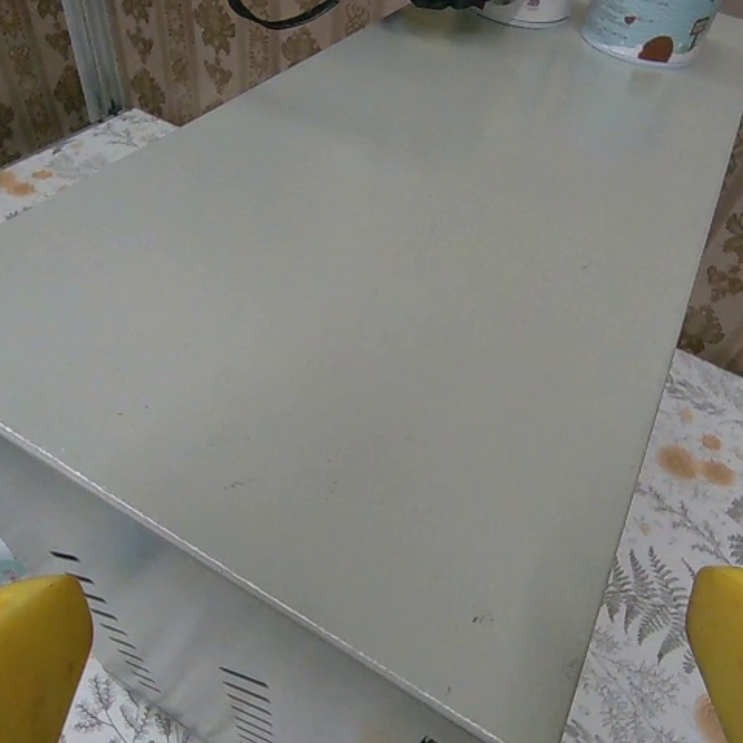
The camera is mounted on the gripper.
What lateral correction lines the TCP up with the can seen at (644, 31)? A rough figure will do. Tell me briefly.
Looks like 153mm right.
Which way, up or down in its own camera frame, should the end effector shift to point directly at the can seen at (644, 31)? Tell me briefly.
The answer is up.
At what distance from the camera does the can seen at (644, 31) appear? A rough figure will do. Tell me briefly.
Estimated at 345mm.
